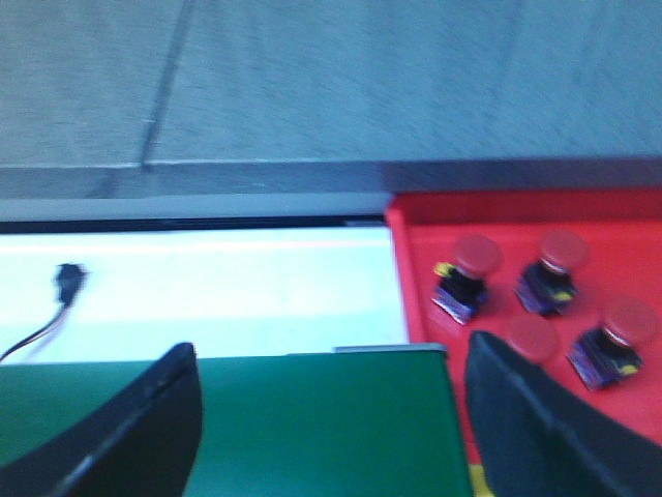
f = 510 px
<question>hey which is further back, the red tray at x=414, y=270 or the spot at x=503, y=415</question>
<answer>red tray at x=414, y=270</answer>
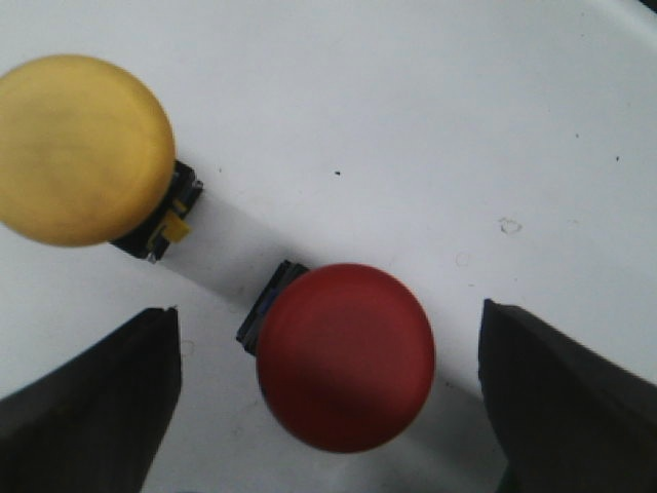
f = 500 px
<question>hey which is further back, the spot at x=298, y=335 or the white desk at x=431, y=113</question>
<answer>white desk at x=431, y=113</answer>
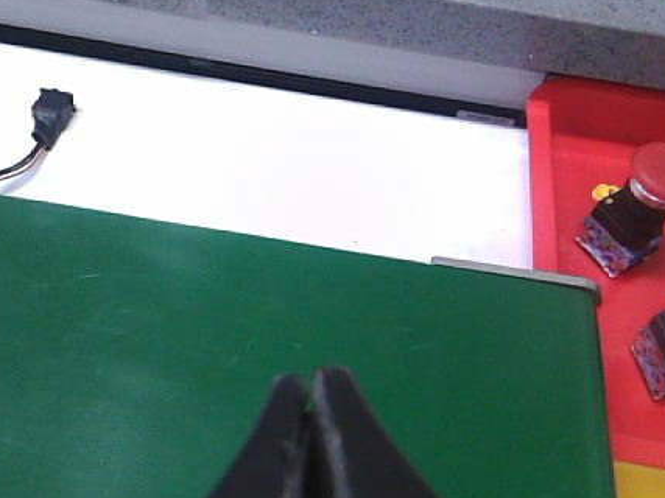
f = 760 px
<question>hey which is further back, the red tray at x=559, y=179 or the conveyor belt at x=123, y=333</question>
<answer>red tray</answer>
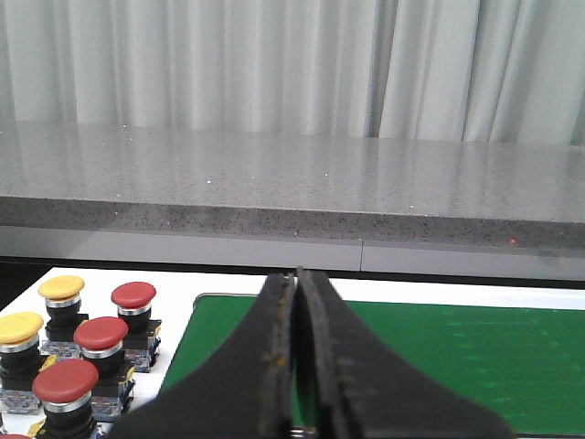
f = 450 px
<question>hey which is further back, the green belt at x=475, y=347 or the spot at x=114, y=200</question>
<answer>spot at x=114, y=200</answer>
